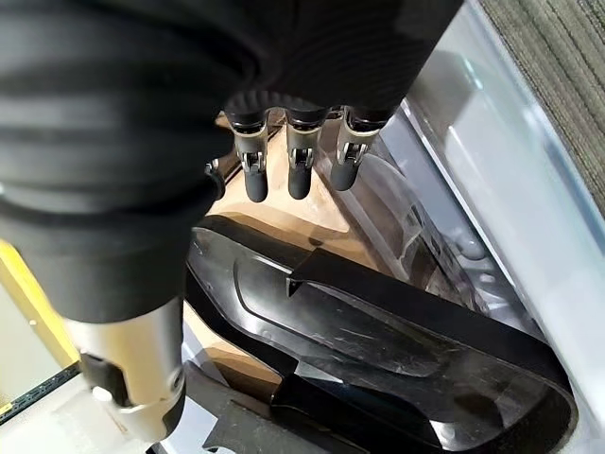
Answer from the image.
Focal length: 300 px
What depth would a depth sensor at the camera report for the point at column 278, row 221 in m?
Around 0.249 metres.
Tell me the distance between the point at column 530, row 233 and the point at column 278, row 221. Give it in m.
Around 0.170 metres.
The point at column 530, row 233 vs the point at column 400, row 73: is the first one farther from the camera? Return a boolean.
True
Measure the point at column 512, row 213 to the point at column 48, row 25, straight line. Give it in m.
Around 0.137 metres.
